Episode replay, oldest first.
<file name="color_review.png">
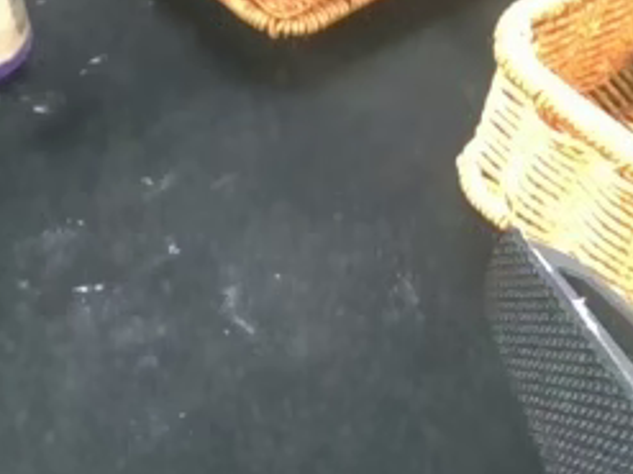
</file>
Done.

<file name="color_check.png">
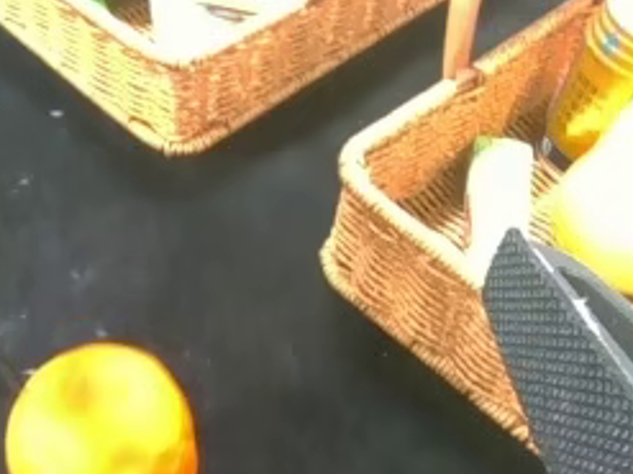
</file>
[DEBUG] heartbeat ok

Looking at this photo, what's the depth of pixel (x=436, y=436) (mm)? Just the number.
367
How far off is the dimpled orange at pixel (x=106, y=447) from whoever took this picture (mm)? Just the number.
275
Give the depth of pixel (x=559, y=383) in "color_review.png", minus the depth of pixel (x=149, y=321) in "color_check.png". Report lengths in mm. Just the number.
-279
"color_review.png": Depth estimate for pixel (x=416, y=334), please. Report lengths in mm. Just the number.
300
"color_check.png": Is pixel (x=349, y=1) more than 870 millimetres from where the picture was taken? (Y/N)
N
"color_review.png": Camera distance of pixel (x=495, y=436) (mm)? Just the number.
279
